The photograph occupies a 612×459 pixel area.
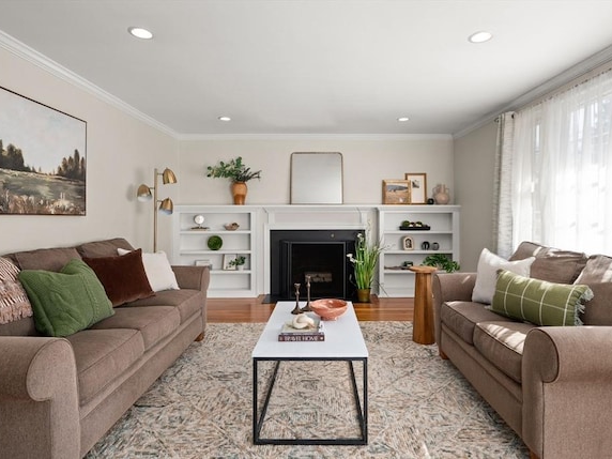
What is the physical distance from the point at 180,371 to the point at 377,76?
2.95m

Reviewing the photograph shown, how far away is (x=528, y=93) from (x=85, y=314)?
428 centimetres

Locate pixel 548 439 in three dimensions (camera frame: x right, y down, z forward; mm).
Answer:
(1070, 925, 1653)

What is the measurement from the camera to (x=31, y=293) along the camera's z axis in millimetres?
2149

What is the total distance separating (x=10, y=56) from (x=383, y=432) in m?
3.48

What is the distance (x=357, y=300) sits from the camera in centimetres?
537

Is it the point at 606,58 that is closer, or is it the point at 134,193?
the point at 606,58

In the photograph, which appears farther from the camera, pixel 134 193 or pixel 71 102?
pixel 134 193

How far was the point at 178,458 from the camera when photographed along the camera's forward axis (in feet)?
6.10

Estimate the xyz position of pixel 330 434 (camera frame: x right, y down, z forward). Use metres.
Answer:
(0.13, 1.11, 2.05)

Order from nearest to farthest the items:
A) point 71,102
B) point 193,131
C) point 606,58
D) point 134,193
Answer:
point 606,58 → point 71,102 → point 134,193 → point 193,131

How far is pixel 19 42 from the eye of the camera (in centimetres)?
268

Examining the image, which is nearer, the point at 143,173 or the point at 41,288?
the point at 41,288

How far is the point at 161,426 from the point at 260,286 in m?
3.51

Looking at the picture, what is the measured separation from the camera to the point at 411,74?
329cm

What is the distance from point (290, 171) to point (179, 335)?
129 inches

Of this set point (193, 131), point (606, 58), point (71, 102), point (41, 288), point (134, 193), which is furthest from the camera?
point (193, 131)

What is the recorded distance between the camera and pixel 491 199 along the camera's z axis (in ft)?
15.2

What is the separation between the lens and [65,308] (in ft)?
7.17

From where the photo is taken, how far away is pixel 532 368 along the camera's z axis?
168cm

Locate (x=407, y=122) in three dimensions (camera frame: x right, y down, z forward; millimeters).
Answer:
(1337, -1414, 4969)

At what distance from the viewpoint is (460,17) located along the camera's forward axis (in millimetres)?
2342

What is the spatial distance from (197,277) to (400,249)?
3220 mm
